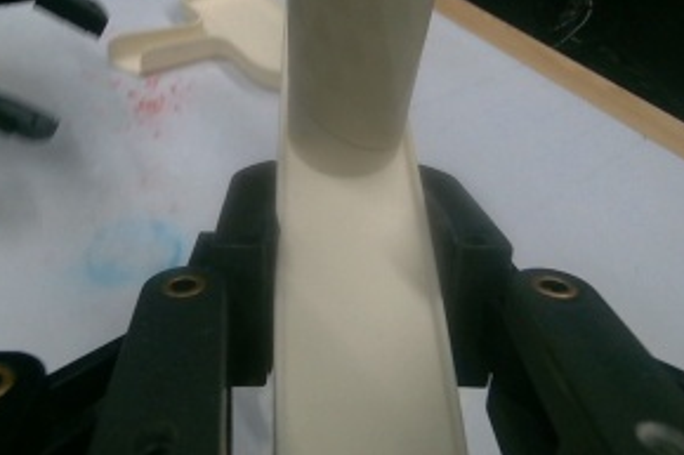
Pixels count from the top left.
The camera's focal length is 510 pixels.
width (the round pale blue stain) (cm): 4.8
depth to the round pale blue stain (cm): 27.1
